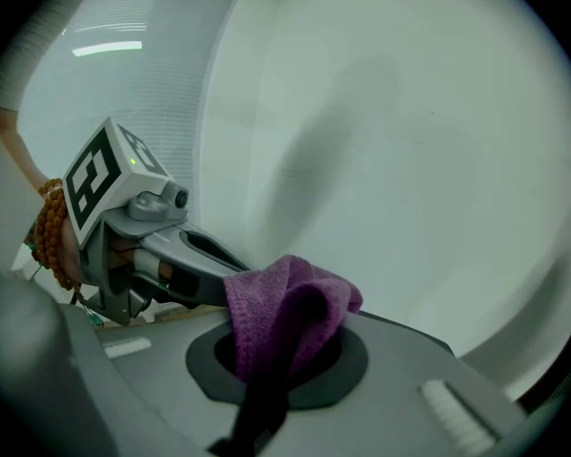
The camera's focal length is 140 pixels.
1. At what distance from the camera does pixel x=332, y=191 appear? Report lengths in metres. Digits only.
0.321
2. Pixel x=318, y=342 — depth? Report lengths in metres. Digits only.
0.063
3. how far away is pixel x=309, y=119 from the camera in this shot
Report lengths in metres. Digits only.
0.333
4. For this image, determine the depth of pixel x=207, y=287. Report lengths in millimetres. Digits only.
92
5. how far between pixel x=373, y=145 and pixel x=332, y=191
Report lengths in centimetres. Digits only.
13.0
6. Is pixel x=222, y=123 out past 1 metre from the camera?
No
